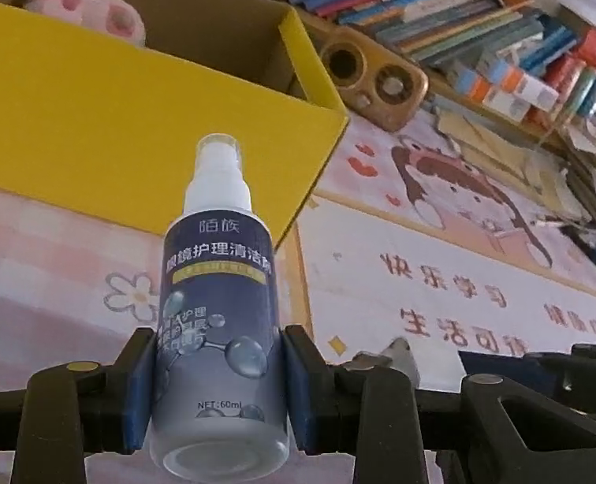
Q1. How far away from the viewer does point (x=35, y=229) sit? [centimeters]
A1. Roughly 31.8 cm

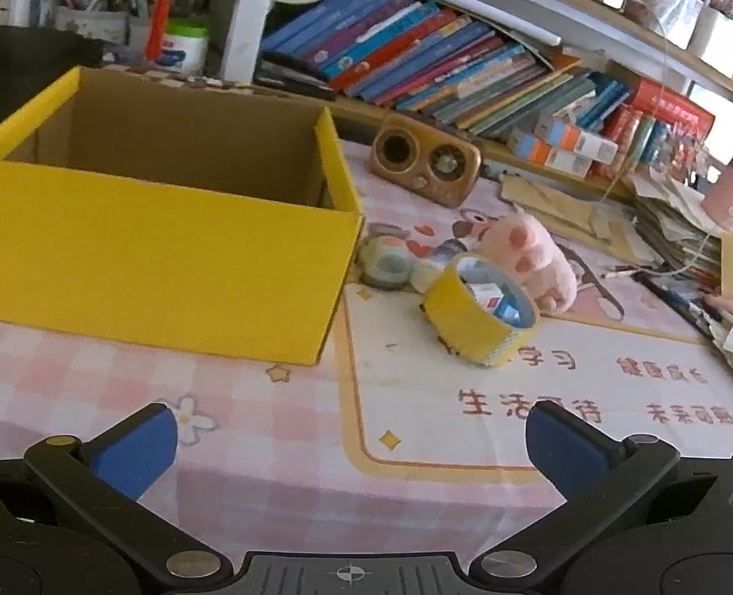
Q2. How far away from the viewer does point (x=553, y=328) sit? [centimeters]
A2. Roughly 50.6 cm

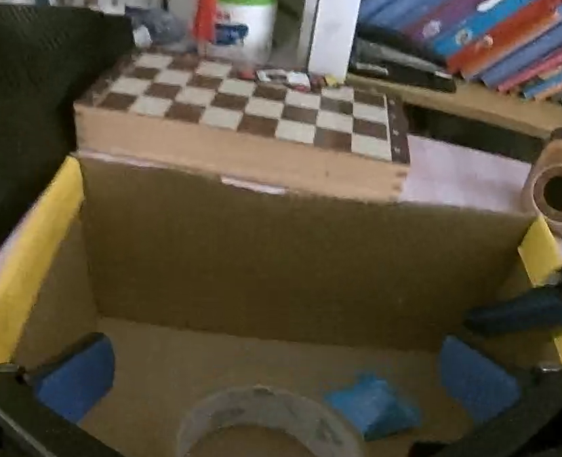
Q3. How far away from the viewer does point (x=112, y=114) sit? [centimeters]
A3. Roughly 40.1 cm

